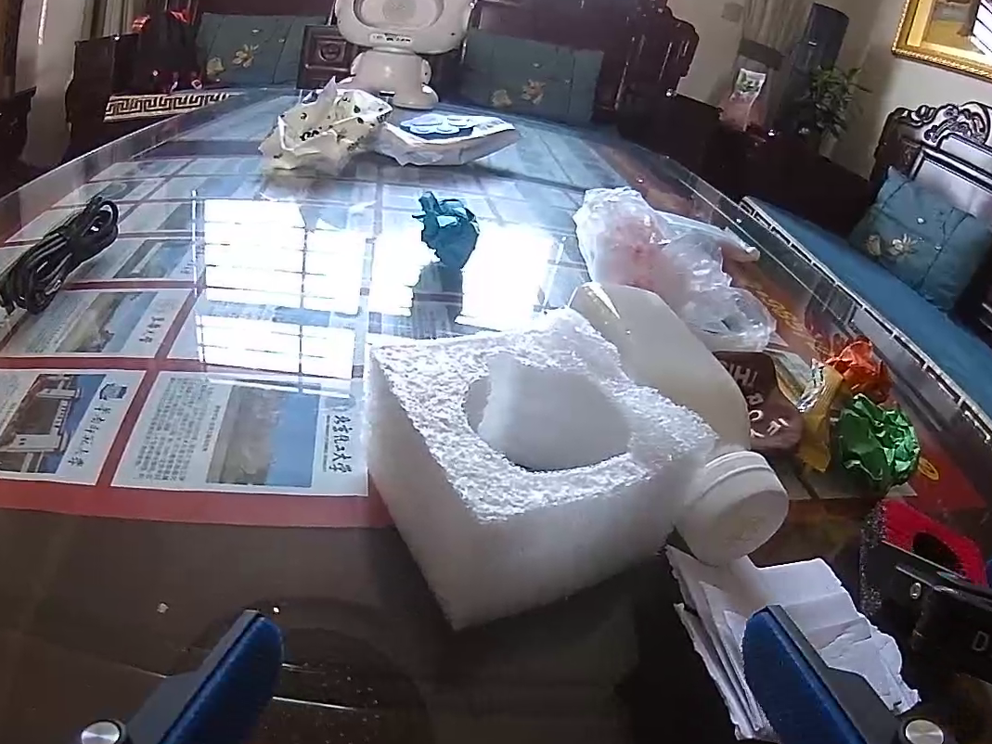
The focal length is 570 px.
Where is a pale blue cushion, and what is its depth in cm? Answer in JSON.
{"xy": [930, 244], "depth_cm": 122.8}
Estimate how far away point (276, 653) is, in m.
0.107
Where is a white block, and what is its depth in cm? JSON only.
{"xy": [502, 537], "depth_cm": 13.8}
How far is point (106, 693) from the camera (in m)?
0.115
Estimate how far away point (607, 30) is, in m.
1.717
